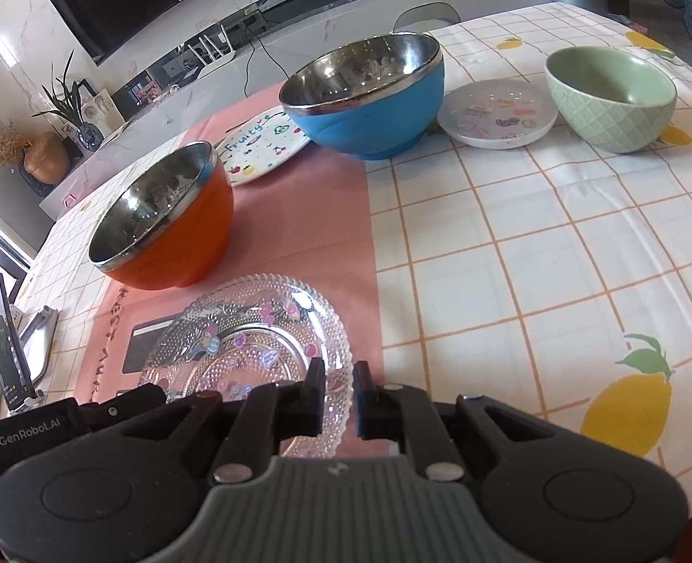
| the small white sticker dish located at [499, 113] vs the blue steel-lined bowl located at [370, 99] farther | The small white sticker dish. |
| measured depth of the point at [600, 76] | 18 centimeters. |
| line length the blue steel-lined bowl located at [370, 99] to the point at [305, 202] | 9 centimeters. |
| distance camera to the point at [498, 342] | 15 centimeters. |
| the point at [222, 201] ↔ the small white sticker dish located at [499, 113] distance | 22 centimeters. |
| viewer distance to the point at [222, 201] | 23 centimeters. |
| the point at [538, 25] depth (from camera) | 33 centimeters. |
